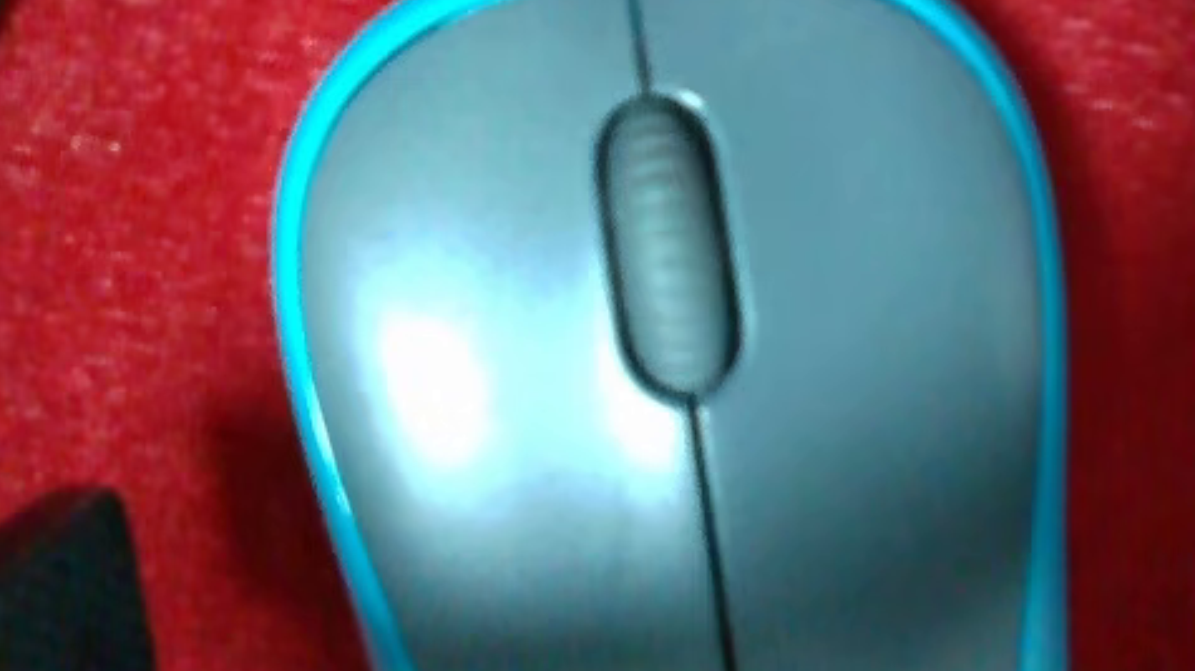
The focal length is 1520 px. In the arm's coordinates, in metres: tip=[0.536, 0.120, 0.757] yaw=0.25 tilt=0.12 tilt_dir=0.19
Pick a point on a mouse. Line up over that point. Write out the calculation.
Mouse: pixel (672, 285)
Where the gripper would land: (765, 571)
Gap right in the picture ≈ -0.008 m
Gap up in the picture ≈ 0.031 m
Picture right, in the arm's axes = (cos(yaw), sin(yaw)) = (cos(0.25), sin(0.25)) = (0.969, 0.247)
Picture up, in the arm's axes = (-sin(yaw), cos(yaw)) = (-0.247, 0.969)
Move = gap right · picture right + gap up · picture up = -0.008 · (0.969, 0.247) + 0.031 · (-0.247, 0.969) = (-0.015, 0.028) m
Goal = tip + move = (0.536, 0.120) + (-0.015, 0.028) = (0.521, 0.148) m
Distance to move = √((-0.015)² + 0.028²) = 0.032 m
Lined up already (within 0.02 m)? 0.032 ≥ 0.02, so no
